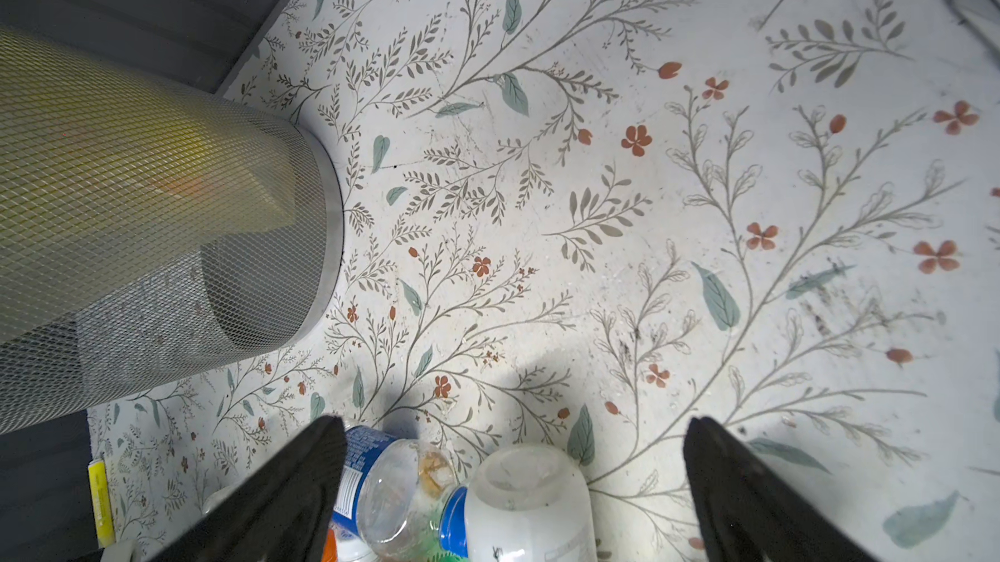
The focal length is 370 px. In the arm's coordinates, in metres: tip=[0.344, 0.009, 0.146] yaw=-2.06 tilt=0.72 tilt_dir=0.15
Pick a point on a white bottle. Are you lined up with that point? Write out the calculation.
White bottle: pixel (529, 525)
Where the gripper would land, going straight down: (631, 342)
Offset right in the picture ≈ -0.038 m
Offset up in the picture ≈ -0.073 m
Picture right, in the arm's axes = (cos(yaw), sin(yaw)) = (cos(-2.06), sin(-2.06)) = (-0.470, -0.883)
Picture up, in the arm's axes = (-sin(yaw), cos(yaw)) = (0.883, -0.470)
Move = offset right · picture right + offset up · picture up = -0.038 · (-0.470, -0.883) + (-0.073) · (0.883, -0.470) = (-0.047, 0.068) m
Goal = tip + move = (0.344, 0.009) + (-0.047, 0.068) = (0.297, 0.077) m
Length of the move = √((-0.047)² + 0.068²) = 0.083 m
Lined up (within 0.02 m)? 0.083 ≥ 0.02, so no
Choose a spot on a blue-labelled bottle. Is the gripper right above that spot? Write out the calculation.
Blue-labelled bottle: pixel (399, 504)
Where the gripper would land, going straight down: (631, 342)
Offset right in the picture ≈ -0.136 m
Offset up in the picture ≈ -0.100 m
Picture right, in the arm's axes = (cos(yaw), sin(yaw)) = (cos(-2.06), sin(-2.06)) = (-0.470, -0.883)
Picture up, in the arm's axes = (-sin(yaw), cos(yaw)) = (0.883, -0.470)
Move = offset right · picture right + offset up · picture up = -0.136 · (-0.470, -0.883) + (-0.100) · (0.883, -0.470) = (-0.024, 0.167) m
Goal = tip + move = (0.344, 0.009) + (-0.024, 0.167) = (0.320, 0.176) m
Length of the move = √((-0.024)² + 0.167²) = 0.169 m
Lined up (within 0.02 m)? 0.169 ≥ 0.02, so no
